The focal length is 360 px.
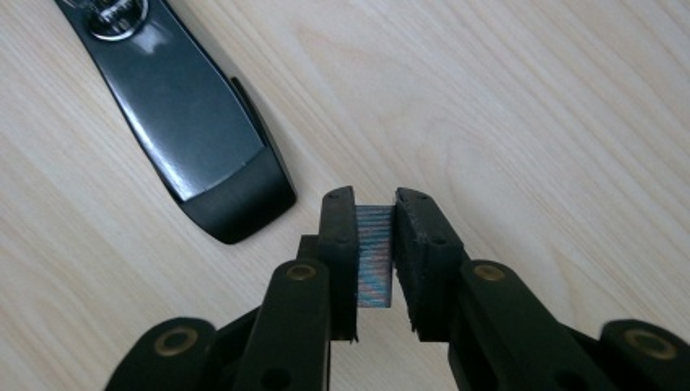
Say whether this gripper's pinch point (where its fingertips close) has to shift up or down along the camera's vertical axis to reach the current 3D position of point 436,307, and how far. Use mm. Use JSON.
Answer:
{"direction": "down", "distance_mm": 18}

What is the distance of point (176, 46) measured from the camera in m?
0.15

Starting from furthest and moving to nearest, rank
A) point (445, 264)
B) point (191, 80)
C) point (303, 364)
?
point (191, 80), point (445, 264), point (303, 364)

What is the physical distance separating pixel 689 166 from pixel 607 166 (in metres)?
0.04

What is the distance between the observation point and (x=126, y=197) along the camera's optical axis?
0.17 metres

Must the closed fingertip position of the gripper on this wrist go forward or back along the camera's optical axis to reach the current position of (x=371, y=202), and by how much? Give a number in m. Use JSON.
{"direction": "forward", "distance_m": 0.052}

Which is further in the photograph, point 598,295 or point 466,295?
point 598,295

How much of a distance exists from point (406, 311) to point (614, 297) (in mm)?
99

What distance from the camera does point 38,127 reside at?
0.542ft

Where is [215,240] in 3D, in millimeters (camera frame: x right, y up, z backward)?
(-60, -21, -165)

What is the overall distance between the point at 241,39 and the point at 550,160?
155 millimetres

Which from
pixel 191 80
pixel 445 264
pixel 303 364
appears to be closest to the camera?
pixel 303 364

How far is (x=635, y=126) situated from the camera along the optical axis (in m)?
0.16

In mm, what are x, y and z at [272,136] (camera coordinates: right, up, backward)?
(-33, 27, -165)

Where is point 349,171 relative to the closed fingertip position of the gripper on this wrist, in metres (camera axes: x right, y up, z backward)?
(-0.007, 0.017, -0.052)

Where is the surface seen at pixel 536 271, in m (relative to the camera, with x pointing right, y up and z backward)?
(0.090, -0.036, -0.165)

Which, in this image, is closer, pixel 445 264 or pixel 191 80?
pixel 445 264

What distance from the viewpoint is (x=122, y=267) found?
16.6 centimetres

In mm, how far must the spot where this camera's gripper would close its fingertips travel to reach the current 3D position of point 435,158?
66

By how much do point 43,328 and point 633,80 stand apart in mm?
301

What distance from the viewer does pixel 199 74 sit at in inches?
5.85

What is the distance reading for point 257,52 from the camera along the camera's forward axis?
0.539 feet

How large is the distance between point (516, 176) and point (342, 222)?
0.12 metres

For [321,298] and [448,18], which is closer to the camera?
[321,298]

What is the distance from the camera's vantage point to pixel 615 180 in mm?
164

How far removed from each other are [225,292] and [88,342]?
7.0cm

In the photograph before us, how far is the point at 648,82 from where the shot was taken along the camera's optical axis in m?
0.16
